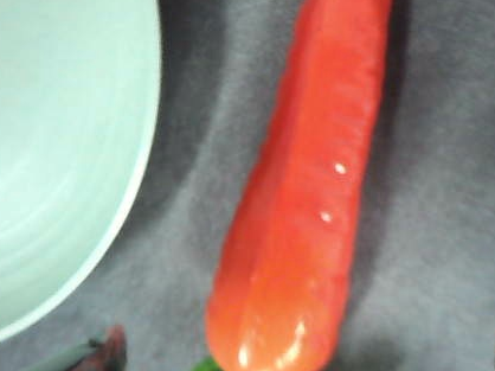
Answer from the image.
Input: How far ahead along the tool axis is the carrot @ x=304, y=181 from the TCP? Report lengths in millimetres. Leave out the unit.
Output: 26
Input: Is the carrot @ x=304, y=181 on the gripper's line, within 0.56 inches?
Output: No.
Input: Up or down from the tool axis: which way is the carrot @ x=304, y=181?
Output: up
